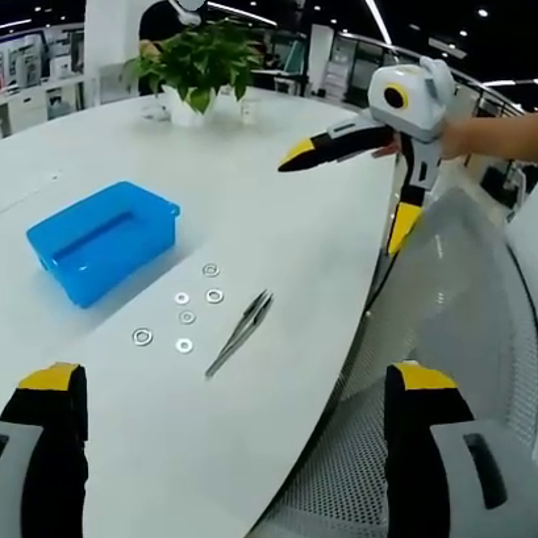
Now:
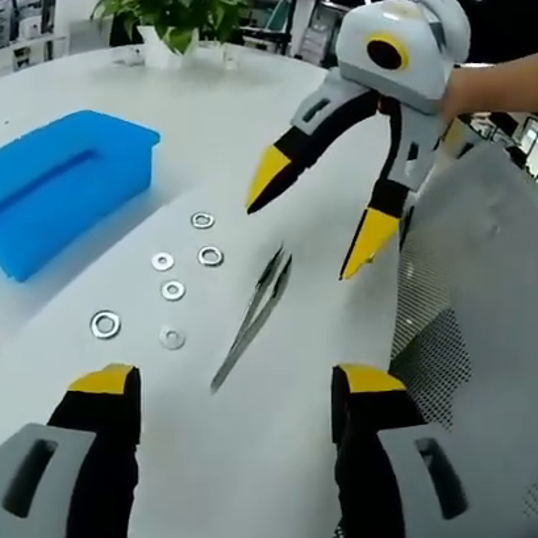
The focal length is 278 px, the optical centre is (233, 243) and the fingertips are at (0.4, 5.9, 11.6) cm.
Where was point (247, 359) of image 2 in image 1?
[233, 362]
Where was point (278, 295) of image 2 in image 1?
[258, 322]
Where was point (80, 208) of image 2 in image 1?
[126, 261]
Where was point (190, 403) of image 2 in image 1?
[192, 385]
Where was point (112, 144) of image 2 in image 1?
[145, 211]
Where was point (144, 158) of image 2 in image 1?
[169, 225]
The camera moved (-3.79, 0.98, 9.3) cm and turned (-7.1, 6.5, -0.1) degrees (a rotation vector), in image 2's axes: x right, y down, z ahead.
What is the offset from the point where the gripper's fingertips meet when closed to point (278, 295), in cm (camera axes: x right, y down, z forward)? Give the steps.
Match in image 1: (258, 322)
Lens distortion: small
With the camera's turn undone = (258, 322) rotated by (7.1, -6.5, 0.1) degrees = (226, 286)
Shift in x = 226 - 278 = -52 px
Pixels from centre = 226 - 233 = -7 px
Depth = (focal length * move right - pixels from centre * move ahead) / shift = (278 * (-3.79) - (-7) * 9.3) / (-52) = (-1053.62 - (-65.1)) / (-52) = -988.52 / (-52) = 19.0 cm
Right of the camera = (x - centre x) * depth / focal length = (278 - 233) * 19.0 / 278 = 3.1 cm
Down from the camera = (y - centre y) * depth / focal length = (295 - 243) * 19.0 / 278 = 3.6 cm
From the fingertips = (right, down, depth) - fingertips = (3.1, 3.6, 19.0) - (0.4, 5.9, 11.6) = (2.7, -2.3, 7.4) cm
If I closed now, would that point be between the fingertips? no
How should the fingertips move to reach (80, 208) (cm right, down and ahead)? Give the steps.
Match in image 1: (126, 261)
Lens distortion: too large to triangulate
Depth ≈ 18.2 cm
Right of the camera ≈ -11.3 cm
Down from the camera ≈ -2.6 cm
From the fingertips = (right, down, depth) - fingertips = (-11.3, -2.6, 18.2) - (0.4, 5.9, 11.6) = (-11.7, -8.5, 6.6) cm
If I closed now, would that point be between the fingertips? no
